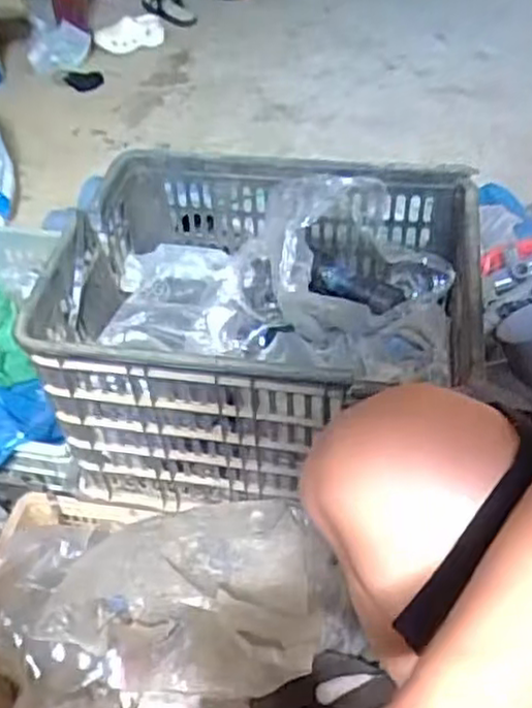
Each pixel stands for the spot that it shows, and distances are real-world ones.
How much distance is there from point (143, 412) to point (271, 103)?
1.67 meters

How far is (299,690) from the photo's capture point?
686mm

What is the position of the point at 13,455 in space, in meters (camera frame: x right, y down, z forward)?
(-0.332, 0.134, 0.943)

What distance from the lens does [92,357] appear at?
69.1 centimetres

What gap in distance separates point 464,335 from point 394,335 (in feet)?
0.46

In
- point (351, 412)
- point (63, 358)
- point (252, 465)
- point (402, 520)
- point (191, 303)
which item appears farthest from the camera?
point (191, 303)

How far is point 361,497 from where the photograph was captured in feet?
1.31

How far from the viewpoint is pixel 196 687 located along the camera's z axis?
65.4 cm

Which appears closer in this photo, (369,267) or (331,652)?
(331,652)

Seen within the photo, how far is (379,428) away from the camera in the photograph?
419mm

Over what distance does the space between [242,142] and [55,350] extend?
1.70m

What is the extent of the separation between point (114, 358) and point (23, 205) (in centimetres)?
128.8

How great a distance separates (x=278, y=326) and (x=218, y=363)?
0.532 ft

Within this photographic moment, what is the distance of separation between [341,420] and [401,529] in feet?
0.25

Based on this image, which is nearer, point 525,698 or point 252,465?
point 525,698

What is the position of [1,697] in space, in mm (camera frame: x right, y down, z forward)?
(-341, 443, 900)

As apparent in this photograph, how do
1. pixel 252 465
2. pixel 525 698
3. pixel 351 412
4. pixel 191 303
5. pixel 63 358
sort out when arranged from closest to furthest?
pixel 525 698 → pixel 351 412 → pixel 63 358 → pixel 252 465 → pixel 191 303

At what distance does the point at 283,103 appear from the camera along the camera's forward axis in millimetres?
2168

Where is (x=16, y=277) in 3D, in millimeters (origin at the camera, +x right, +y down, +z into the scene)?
(-448, -137, 1307)

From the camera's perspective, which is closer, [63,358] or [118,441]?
[63,358]

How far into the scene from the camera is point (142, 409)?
73.8 centimetres

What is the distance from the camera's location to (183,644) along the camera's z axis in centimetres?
67.4

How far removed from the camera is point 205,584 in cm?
71.5
